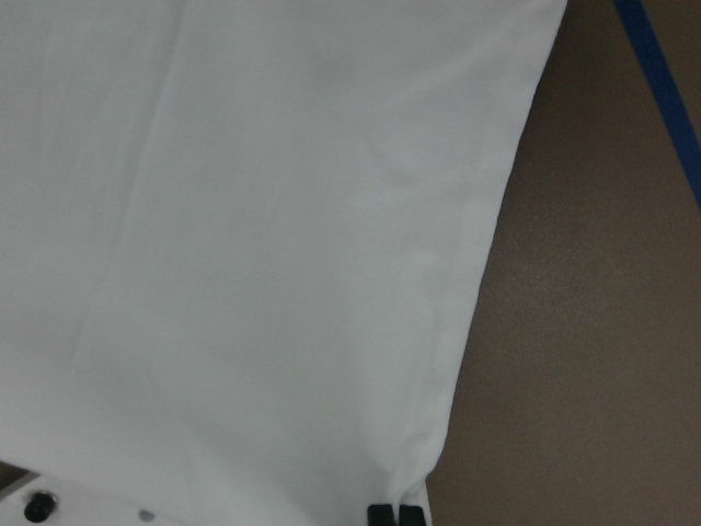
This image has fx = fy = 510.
Next, the distance between pixel (128, 333) and pixel (114, 101).
[A] 9.1 cm [B] 4.7 cm
A
does the camera sit more than 50 cm from pixel (174, 396)
[A] Yes [B] No
B
Tell me the distance from the viewpoint to pixel (231, 36).
[A] 11.0 cm [B] 18.9 cm [C] 32.5 cm [D] 6.4 cm
B
Is the gap between the camera and pixel (471, 66) smaller than 9 cm?
[A] Yes [B] No
B
